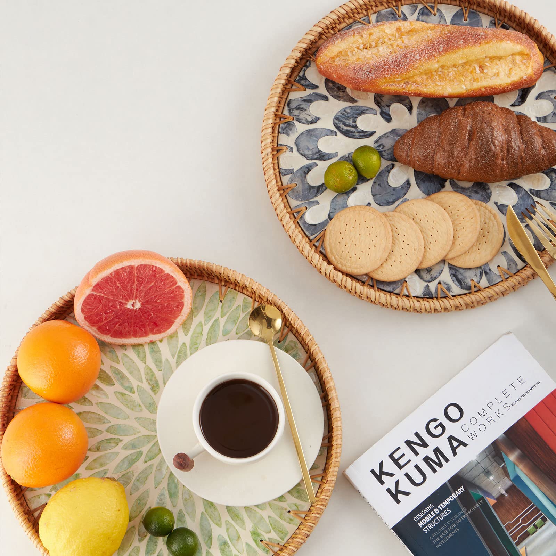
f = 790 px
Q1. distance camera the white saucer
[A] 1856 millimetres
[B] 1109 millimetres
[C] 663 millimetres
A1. [C] 663 millimetres

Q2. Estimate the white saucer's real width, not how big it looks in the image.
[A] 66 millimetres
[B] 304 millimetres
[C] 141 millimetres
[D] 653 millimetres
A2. [C] 141 millimetres

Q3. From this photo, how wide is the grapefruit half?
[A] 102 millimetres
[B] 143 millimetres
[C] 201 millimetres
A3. [A] 102 millimetres

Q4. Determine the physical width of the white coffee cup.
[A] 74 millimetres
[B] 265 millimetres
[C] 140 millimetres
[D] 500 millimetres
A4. [A] 74 millimetres

